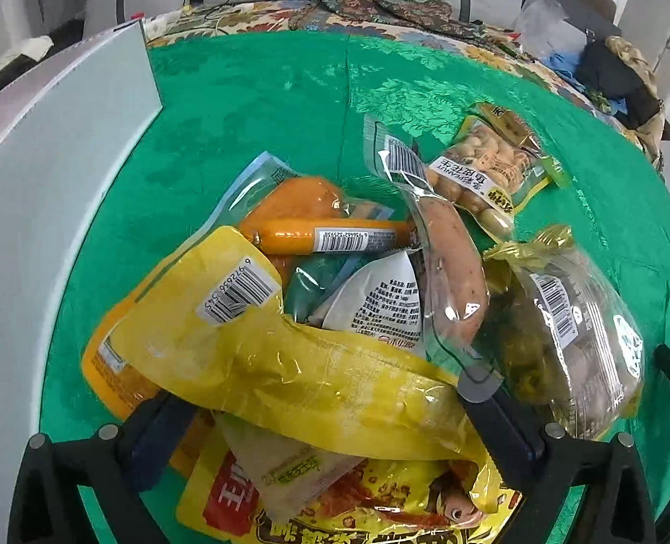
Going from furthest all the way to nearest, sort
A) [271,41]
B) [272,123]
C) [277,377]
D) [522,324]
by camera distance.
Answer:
[271,41] → [272,123] → [522,324] → [277,377]

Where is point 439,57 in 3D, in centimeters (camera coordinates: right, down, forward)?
(15.0, -30.5, 32.8)

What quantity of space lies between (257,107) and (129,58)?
0.123m

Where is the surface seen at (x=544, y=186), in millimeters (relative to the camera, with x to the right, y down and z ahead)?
(178, -74, 204)

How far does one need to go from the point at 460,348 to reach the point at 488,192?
113 millimetres

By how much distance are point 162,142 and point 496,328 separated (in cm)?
26.3

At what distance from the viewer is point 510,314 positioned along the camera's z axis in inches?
4.49

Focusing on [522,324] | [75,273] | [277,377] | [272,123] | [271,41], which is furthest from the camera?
[271,41]

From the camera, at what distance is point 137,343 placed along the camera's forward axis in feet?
0.245

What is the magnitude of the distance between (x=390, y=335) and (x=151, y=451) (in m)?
0.095

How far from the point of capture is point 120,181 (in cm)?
17.8

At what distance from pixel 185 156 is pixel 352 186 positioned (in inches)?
4.94

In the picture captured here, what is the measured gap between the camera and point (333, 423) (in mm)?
80

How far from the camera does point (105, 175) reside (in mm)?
164

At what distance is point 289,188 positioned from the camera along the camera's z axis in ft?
0.491

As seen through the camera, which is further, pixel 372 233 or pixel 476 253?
pixel 372 233

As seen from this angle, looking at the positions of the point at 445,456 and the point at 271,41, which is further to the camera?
the point at 271,41

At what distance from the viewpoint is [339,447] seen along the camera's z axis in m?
0.079

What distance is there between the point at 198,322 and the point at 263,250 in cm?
5.4

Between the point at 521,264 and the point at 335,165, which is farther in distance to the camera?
the point at 335,165

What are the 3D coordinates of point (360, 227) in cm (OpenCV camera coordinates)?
(1.2, -2.1, 14.1)

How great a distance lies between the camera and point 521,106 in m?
0.290

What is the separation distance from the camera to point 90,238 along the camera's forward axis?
153 millimetres
